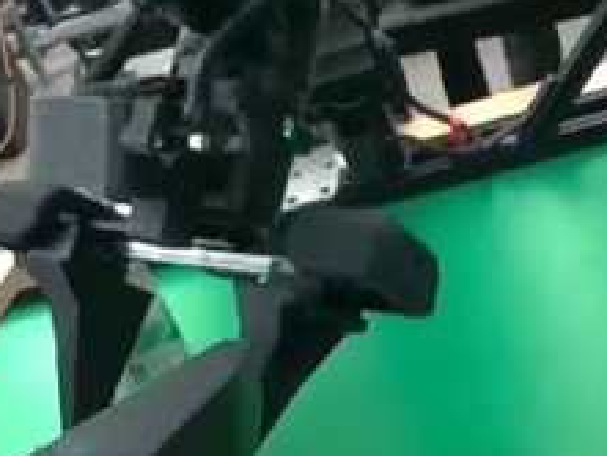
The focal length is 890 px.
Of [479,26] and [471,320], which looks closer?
[471,320]

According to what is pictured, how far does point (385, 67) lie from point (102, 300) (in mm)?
403

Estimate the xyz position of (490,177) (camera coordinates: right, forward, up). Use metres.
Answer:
(0.154, 0.715, 0.042)

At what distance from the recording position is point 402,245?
12.01 inches

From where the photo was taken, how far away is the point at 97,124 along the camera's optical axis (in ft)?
0.947

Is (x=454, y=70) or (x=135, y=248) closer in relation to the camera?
(x=135, y=248)

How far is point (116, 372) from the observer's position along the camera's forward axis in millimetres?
375

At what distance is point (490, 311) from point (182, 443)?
0.490 metres

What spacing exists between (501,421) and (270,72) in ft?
0.769

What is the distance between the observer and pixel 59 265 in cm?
35.3

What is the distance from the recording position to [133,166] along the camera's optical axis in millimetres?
296

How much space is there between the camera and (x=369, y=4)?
102.5cm

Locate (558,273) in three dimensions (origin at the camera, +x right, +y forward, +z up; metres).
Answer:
(0.167, 0.563, -0.029)

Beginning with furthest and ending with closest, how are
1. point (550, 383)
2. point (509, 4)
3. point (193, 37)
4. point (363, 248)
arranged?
point (509, 4) > point (550, 383) > point (193, 37) > point (363, 248)

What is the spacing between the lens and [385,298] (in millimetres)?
319

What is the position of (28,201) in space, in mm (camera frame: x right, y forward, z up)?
(-105, 361, 10)

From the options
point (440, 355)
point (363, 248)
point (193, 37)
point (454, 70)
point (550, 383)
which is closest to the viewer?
point (363, 248)

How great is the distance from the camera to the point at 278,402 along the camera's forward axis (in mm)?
320

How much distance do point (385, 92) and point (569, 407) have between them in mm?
347

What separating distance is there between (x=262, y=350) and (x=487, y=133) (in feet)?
1.622

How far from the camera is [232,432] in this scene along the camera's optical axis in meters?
0.095

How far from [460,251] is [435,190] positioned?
4.36 inches

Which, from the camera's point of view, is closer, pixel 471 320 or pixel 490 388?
pixel 490 388
